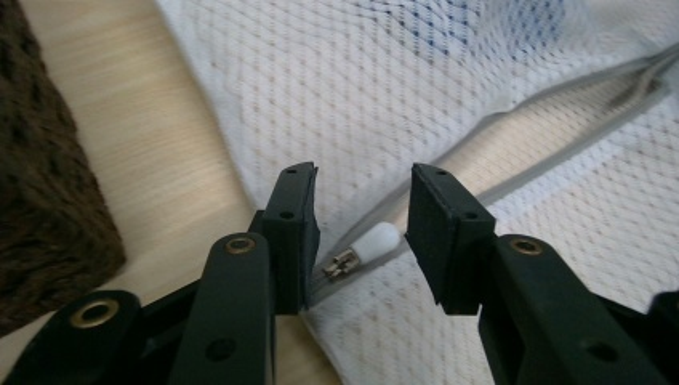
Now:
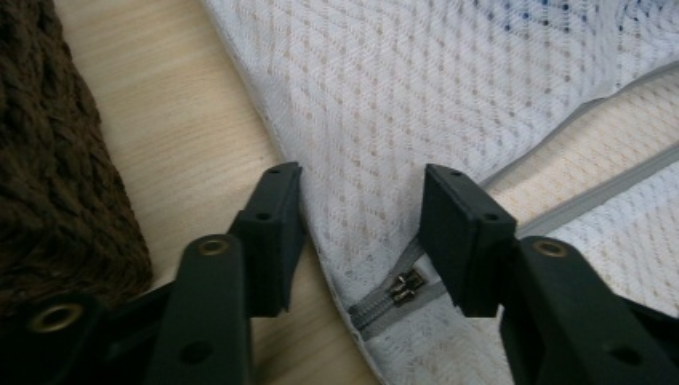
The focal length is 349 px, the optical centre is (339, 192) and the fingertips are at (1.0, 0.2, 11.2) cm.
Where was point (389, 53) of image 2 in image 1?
[328, 70]
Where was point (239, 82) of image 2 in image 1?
[200, 97]
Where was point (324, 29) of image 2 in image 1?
[271, 55]
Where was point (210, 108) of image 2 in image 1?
[175, 119]
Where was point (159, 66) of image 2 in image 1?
[128, 82]
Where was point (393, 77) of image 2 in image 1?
[333, 90]
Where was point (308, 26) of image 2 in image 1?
[257, 53]
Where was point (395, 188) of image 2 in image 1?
[338, 187]
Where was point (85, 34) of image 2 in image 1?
[58, 52]
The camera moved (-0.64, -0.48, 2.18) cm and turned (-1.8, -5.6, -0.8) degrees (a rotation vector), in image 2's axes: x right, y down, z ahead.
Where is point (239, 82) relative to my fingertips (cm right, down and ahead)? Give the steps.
Same point in image 1: (200, 97)
Lens distortion: small
Corrected for the turn = (200, 97) rotated by (1.8, 5.6, 0.8) degrees = (238, 87)
Disparity in y = 87 - 82 = 5 px, too small to triangulate
Depth ≈ 12.3 cm
Right of the camera = (x - centre x) · depth / focal length = (239 - 339) · 12.3 / 349 = -3.5 cm
Down from the camera = (y - centre y) · depth / focal length = (82 - 192) · 12.3 / 349 = -3.9 cm
Offset = (right, down, depth) - fingertips = (-3.5, -3.9, 12.3) - (1.0, 0.2, 11.2) = (-4.5, -4.1, 1.1) cm
Is that point where the fingertips would close? no
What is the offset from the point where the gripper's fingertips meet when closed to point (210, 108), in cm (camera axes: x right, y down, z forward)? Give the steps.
Same point in image 1: (175, 119)
Lens distortion: small
Corrected for the turn = (175, 119) rotated by (1.8, 5.6, 0.8) degrees = (215, 109)
Disparity in x = 215 - 210 = 5 px, too small to triangulate
Depth ≈ 12.2 cm
Right of the camera = (x - centre x) · depth / focal length = (210 - 339) · 12.2 / 349 = -4.5 cm
Down from the camera = (y - centre y) · depth / focal length = (108 - 192) · 12.2 / 349 = -2.9 cm
Offset = (right, down, depth) - fingertips = (-4.5, -2.9, 12.2) - (1.0, 0.2, 11.2) = (-5.5, -3.1, 1.0) cm
Is that point where the fingertips would close? no
